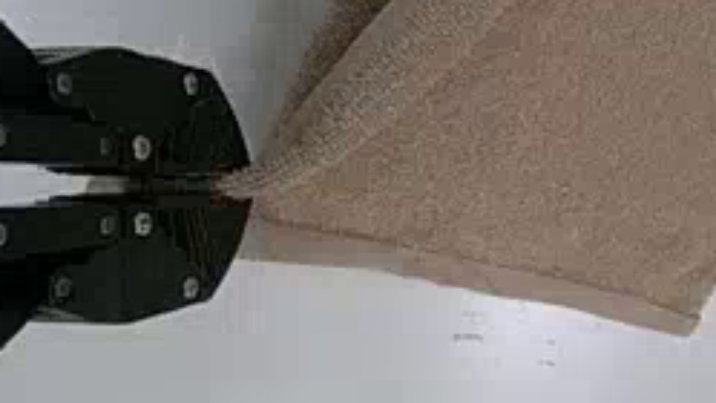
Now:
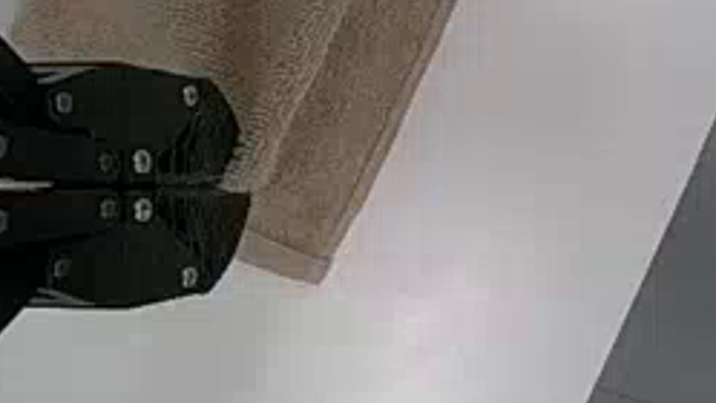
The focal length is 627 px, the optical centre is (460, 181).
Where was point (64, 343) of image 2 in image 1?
out of view
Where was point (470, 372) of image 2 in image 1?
out of view
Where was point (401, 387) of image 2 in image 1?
out of view
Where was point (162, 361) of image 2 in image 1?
out of view
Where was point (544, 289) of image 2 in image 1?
out of view
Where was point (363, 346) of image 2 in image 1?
out of view
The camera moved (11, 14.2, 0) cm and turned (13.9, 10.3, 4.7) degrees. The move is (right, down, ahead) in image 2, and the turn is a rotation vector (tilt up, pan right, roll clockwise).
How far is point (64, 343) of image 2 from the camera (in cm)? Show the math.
Match in image 1: out of view, so can't triangulate
Depth by eye: about 27.2 cm
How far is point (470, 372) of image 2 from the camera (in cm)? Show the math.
Match in image 1: out of view, so can't triangulate
Depth by eye: about 37.3 cm
